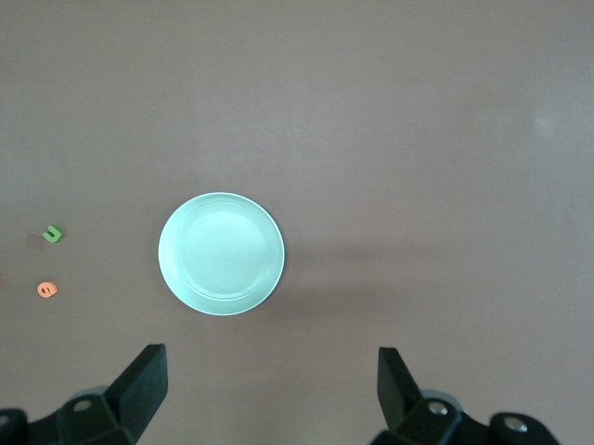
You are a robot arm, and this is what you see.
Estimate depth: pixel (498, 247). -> 59.4 cm
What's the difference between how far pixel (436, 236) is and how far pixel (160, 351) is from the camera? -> 44.7 cm
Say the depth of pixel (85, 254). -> 59.0 cm
